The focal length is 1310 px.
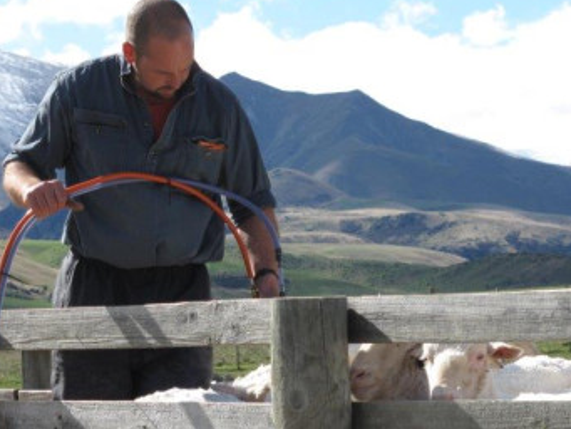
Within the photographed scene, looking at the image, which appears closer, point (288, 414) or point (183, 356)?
point (288, 414)

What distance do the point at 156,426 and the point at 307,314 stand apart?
1.09 m

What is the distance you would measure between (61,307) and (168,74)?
4.70 feet

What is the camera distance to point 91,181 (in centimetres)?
658

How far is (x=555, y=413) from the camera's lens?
5.09 m

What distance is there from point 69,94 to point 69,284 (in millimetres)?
1052

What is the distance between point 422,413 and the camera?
17.8 ft

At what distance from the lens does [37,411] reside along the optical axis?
6.63 m

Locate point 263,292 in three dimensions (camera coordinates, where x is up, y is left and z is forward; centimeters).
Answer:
(-43, 12, 731)

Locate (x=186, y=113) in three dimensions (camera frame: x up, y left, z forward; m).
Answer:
(0.55, 0.54, 7.20)

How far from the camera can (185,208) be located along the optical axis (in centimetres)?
714

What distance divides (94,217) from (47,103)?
668 mm

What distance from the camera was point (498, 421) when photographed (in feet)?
17.1

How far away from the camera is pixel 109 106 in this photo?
7119 mm

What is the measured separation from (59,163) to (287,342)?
2315mm

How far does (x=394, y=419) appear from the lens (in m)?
5.49

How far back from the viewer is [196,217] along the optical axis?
7177 mm

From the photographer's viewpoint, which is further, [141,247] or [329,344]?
[141,247]

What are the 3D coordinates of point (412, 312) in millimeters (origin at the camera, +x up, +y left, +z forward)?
(-406, -527, 5434)

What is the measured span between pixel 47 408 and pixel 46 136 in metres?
1.52
